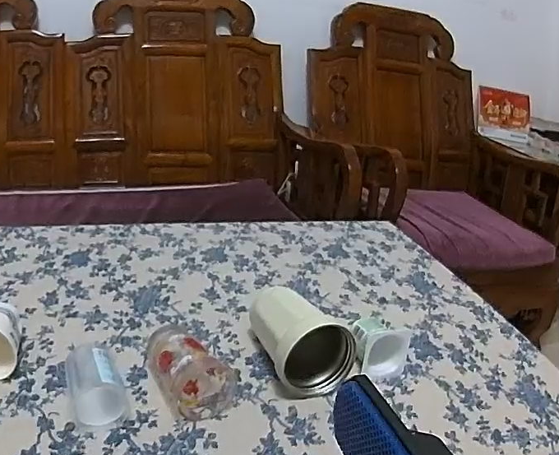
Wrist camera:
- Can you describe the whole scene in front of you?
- I'm looking across a table with a blue floral covering, where several cups and containers are lying on their sides. Behind it are carved wooden seats with purple cushions against a pale wall. A blue and black gripper part reaches in from the bottom of my view.
- Depth-wise, point (466, 396) or point (472, 191): which comes first?
- Point (466, 396).
- Tell me the distance from the camera to the small pale-green cup at pixel (381, 345). Use meters.
- Approx. 0.592 metres.
- How much distance separates the camera from point (543, 206), in meters?
- Approx. 1.516 metres.
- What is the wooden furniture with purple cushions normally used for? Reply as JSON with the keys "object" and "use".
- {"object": "wooden furniture with purple cushions", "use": "sitting on"}
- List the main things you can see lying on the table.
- Clear plastic cup, flower-patterned glass, pale cream-green metal-lined cup, small white-and-green plastic container, part of a white container
